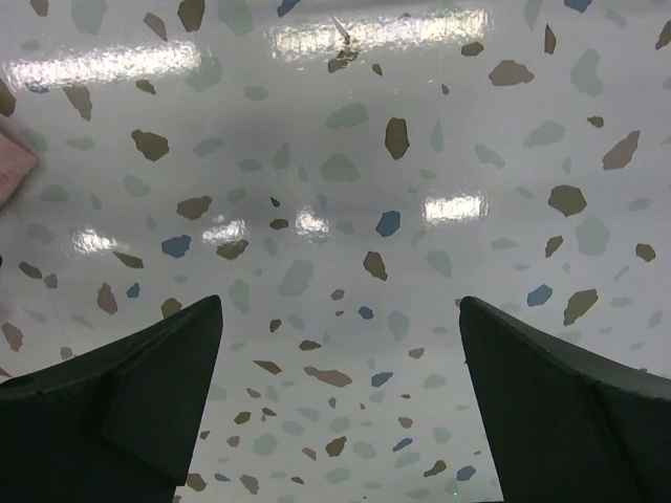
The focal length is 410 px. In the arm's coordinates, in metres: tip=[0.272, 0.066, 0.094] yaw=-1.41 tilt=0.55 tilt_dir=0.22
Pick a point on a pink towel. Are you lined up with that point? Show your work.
Pink towel: at (17, 162)
Spot straight below the gripper: (346, 240)
Gap right in the picture ≈ -0.172 m
Gap up in the picture ≈ 0.043 m
Picture right, in the arm's axes = (cos(yaw), sin(yaw)) = (cos(-1.41), sin(-1.41)) = (0.160, -0.987)
Picture up, in the arm's axes = (-sin(yaw), cos(yaw)) = (0.987, 0.160)
Move = gap right × picture right + gap up × picture up = -0.172 × (0.160, -0.987) + 0.043 × (0.987, 0.160) = (0.015, 0.177) m
Goal = tip + move = (0.272, 0.066) + (0.015, 0.177) = (0.287, 0.243) m
Distance to move = √(0.015² + 0.177²) = 0.178 m
Lined up (within 0.02 m)? 0.178 ≥ 0.02, so no
